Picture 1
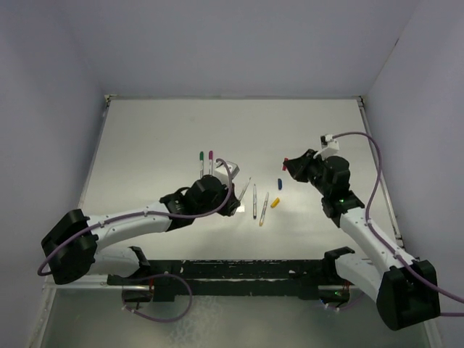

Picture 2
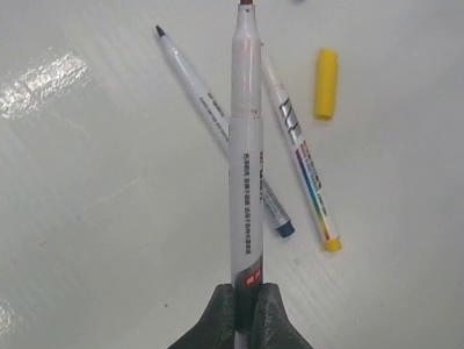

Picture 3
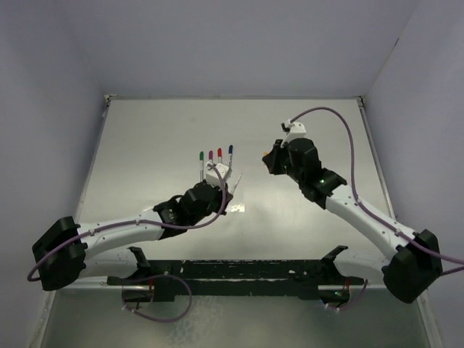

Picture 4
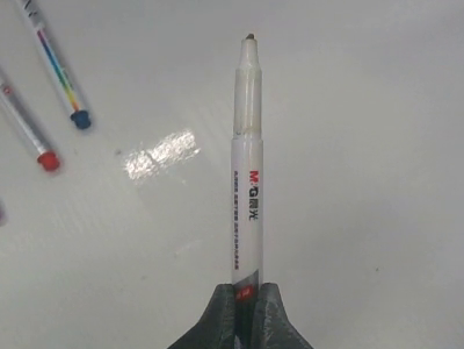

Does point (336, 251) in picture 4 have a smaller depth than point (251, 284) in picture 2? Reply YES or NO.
NO
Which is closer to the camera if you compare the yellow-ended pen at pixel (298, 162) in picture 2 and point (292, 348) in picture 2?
point (292, 348) in picture 2
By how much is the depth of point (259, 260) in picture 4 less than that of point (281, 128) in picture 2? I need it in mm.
131 mm
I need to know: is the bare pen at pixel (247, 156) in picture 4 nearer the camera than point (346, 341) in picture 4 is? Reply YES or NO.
YES
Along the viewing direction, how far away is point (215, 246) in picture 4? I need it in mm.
266 mm
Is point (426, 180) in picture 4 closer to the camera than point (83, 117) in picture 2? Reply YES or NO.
NO
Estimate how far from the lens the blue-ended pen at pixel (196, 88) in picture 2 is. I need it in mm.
254 mm
